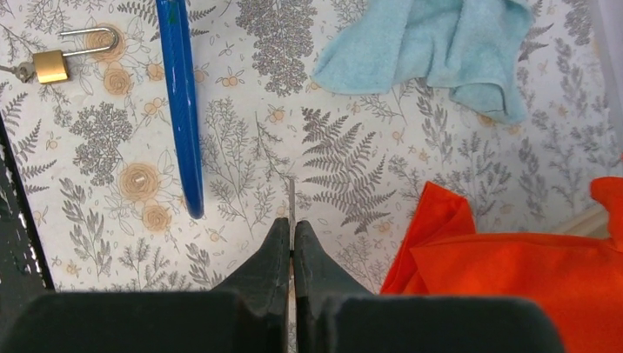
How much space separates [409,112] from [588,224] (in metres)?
0.26

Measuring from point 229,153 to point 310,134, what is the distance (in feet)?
0.30

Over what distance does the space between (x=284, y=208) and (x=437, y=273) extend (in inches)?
6.72

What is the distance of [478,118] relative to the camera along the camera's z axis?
0.47m

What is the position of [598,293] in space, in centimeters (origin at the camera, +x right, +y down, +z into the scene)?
(18.8, 7.7, 25.2)

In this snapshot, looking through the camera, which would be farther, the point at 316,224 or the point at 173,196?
the point at 316,224

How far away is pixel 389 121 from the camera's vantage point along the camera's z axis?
17.48 inches

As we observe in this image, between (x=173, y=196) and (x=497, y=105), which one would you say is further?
(x=497, y=105)

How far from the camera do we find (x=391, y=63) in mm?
401

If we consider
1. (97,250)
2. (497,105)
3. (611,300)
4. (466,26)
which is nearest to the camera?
(611,300)

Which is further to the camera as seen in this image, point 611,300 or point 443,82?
point 443,82

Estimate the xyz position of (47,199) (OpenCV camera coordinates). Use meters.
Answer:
(-0.267, 0.023, 0.366)

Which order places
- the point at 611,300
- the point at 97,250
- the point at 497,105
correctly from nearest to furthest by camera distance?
the point at 611,300
the point at 97,250
the point at 497,105

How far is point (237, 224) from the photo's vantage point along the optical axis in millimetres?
407

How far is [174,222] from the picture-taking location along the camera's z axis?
393 millimetres

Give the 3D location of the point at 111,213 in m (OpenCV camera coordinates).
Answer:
(-0.207, 0.038, 0.379)

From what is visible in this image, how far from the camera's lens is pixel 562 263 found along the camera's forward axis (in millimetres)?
265

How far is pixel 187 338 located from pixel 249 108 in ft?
1.29

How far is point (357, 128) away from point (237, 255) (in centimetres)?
19.6

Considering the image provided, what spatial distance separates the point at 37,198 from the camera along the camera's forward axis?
0.36m

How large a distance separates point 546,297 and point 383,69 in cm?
25.5

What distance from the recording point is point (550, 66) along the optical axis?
0.49 m

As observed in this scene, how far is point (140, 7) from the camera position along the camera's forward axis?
0.39m
